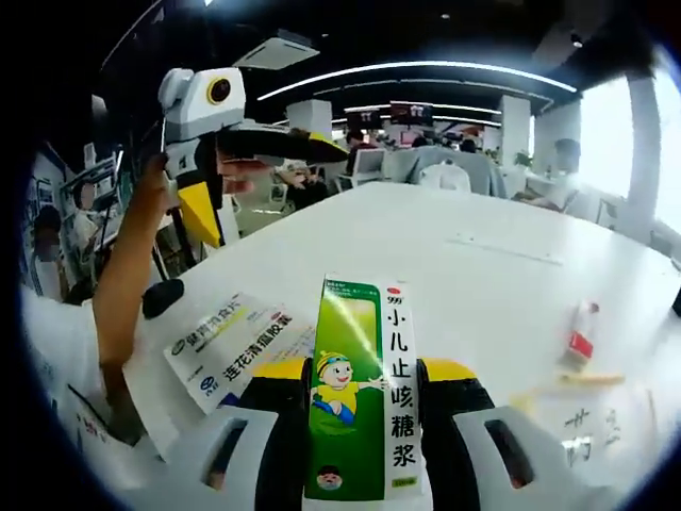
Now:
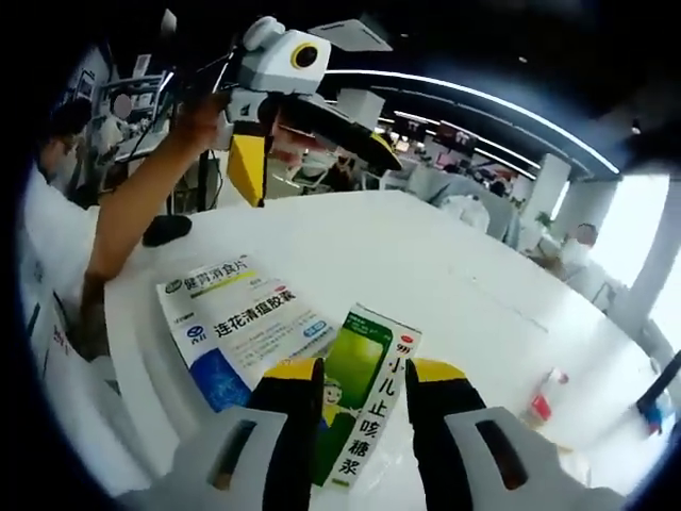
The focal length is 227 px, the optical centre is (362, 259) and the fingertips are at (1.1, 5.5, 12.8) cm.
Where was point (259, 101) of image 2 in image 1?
[193, 149]
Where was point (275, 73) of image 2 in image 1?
[197, 117]
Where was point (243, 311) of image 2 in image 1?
[246, 349]
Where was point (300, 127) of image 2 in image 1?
[242, 155]
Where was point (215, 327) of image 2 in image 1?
[224, 373]
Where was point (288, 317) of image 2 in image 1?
[291, 340]
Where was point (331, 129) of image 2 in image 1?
[271, 146]
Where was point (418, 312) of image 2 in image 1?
[423, 289]
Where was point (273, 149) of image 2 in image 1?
[226, 186]
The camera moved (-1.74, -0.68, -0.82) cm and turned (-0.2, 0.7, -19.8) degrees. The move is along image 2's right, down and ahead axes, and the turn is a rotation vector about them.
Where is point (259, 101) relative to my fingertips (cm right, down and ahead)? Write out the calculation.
Same point in image 1: (193, 149)
Lens distortion: too large to triangulate
Depth ≈ 13.6 cm
Right of the camera ≈ -8.4 cm
Down from the camera ≈ -12.8 cm
From the fingertips = (right, down, depth) - fingertips = (-8.4, -12.8, 13.6) - (1.1, 5.5, 12.8) = (-9.5, -18.3, 0.8) cm
Between the fingers? no
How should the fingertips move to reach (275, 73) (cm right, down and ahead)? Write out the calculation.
Same point in image 1: (197, 117)
Lens distortion: too large to triangulate
Depth ≈ 13.4 cm
Right of the camera ≈ -7.5 cm
Down from the camera ≈ -15.9 cm
From the fingertips = (right, down, depth) - fingertips = (-7.5, -15.9, 13.4) - (1.1, 5.5, 12.8) = (-8.6, -21.4, 0.6) cm
Between the fingers? no
